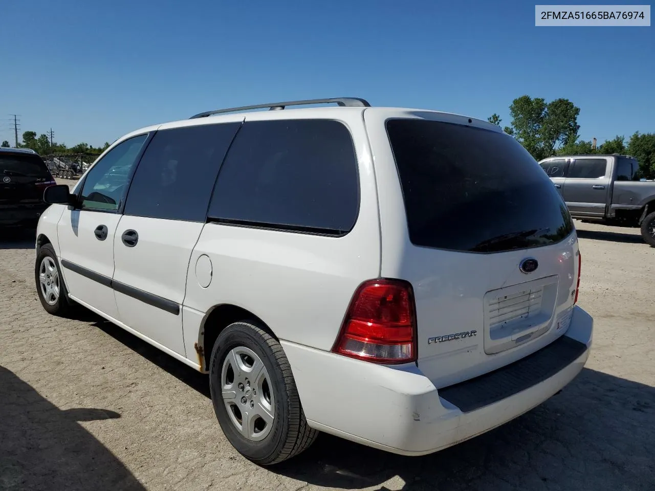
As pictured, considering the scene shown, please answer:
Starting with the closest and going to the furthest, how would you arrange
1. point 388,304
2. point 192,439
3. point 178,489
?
point 388,304
point 178,489
point 192,439

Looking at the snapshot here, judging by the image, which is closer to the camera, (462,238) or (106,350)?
(462,238)

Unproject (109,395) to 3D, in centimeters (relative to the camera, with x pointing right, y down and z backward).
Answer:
(-150, 103, -344)

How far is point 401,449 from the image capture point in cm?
205

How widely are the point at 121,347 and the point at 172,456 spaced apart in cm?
187

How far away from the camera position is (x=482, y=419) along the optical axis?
2.15 metres

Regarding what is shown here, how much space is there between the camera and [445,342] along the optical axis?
2143 mm

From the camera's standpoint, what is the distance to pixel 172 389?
3.55m

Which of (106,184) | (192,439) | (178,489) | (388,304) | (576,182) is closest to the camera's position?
(388,304)

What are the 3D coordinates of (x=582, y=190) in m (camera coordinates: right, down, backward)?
(6.48, -1.40, -12.73)

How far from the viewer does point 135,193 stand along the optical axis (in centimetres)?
366

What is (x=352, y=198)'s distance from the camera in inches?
88.9

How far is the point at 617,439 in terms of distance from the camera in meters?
3.00

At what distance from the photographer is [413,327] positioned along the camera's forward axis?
206 centimetres

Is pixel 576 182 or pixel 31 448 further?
pixel 576 182

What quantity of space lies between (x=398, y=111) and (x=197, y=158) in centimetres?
140

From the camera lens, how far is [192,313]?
9.62 ft

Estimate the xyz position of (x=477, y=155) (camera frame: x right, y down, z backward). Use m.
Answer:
(0.78, -0.46, -2.59)

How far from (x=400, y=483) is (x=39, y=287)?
4.35m

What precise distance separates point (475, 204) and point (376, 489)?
1.48m

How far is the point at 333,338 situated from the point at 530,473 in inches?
55.3

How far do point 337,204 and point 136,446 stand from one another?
1.81 meters

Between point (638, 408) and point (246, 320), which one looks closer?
point (246, 320)
